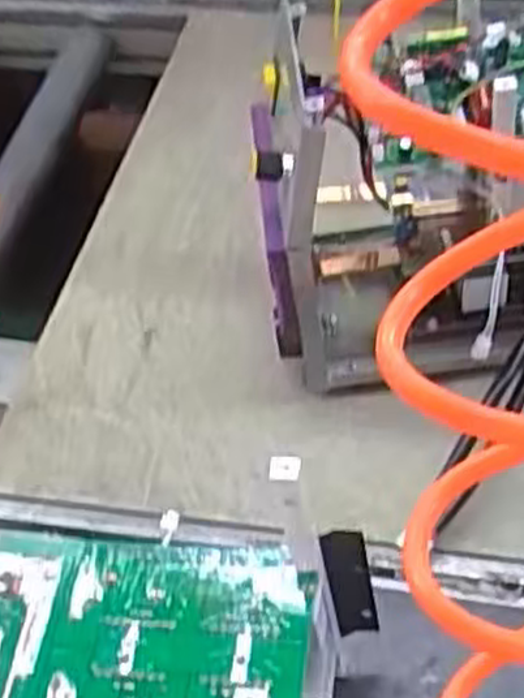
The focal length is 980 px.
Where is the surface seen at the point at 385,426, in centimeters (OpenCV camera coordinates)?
(8.8, 5.6, 69.8)

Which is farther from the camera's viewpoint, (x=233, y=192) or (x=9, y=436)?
(x=233, y=192)

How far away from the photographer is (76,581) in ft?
1.62

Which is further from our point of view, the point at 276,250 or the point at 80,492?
the point at 80,492

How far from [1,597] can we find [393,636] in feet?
0.79

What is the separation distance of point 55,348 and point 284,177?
29.5 cm

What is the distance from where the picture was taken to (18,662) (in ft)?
1.54

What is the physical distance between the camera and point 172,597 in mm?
479

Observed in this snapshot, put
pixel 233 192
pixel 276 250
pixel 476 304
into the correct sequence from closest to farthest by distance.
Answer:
pixel 276 250, pixel 476 304, pixel 233 192

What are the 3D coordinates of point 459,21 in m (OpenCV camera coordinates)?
(0.126, -0.207, 0.638)

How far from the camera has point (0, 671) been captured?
46.6cm

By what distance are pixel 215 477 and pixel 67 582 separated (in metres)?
0.20

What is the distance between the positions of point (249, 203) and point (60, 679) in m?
0.47

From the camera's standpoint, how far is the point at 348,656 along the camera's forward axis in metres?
0.58

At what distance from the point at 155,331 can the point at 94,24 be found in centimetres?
49.0

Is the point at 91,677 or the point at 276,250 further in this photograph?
the point at 276,250

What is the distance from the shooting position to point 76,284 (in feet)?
2.71

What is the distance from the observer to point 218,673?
0.45 meters

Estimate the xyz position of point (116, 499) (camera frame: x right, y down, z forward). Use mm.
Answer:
(-101, 105, 686)

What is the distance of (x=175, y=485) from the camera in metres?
0.68

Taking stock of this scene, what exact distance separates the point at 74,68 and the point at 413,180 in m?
0.58

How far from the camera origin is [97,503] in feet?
2.27

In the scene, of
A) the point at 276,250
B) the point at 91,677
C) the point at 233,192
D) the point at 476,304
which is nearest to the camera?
the point at 91,677
